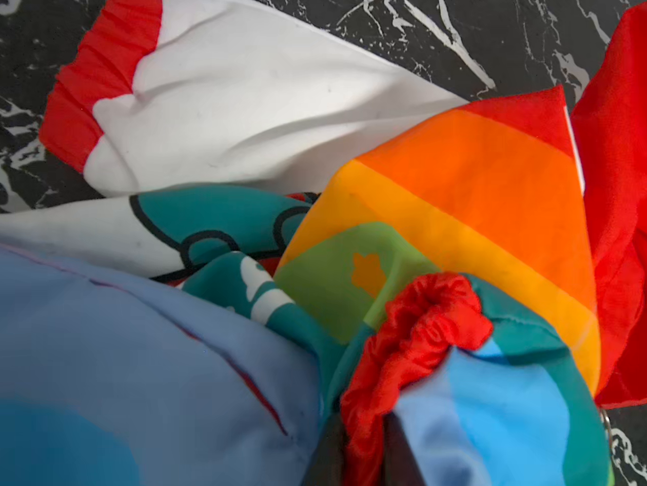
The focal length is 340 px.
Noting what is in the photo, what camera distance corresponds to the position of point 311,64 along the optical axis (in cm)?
16.8

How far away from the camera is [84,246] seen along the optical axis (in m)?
0.142

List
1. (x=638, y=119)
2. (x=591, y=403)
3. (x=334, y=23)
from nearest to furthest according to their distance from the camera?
1. (x=591, y=403)
2. (x=638, y=119)
3. (x=334, y=23)

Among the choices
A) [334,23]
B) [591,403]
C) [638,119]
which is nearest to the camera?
[591,403]

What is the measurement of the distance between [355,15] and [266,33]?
0.231 ft

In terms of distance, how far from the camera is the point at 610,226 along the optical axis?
13.2cm

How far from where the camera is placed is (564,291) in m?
0.100

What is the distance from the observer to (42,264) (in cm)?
12.8

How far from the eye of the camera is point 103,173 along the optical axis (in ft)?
0.485

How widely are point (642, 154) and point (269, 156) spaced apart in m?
0.167

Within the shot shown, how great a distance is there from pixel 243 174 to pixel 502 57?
19.7 cm

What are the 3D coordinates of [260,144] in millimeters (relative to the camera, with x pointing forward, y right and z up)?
(160, -27, 42)

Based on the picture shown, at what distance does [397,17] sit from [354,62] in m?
0.065

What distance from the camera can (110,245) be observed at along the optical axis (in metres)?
0.142

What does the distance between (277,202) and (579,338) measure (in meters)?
0.117

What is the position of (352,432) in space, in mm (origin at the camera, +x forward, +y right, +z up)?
(76, 7, -39)

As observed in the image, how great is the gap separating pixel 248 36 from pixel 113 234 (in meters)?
0.098

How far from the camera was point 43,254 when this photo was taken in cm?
13.2

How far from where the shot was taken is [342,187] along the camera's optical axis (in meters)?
0.121

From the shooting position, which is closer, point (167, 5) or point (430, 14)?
point (167, 5)

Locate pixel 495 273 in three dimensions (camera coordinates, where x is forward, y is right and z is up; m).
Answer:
(0.104, 0.055, -0.009)

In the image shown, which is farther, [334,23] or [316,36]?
[334,23]

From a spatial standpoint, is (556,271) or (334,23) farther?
(334,23)
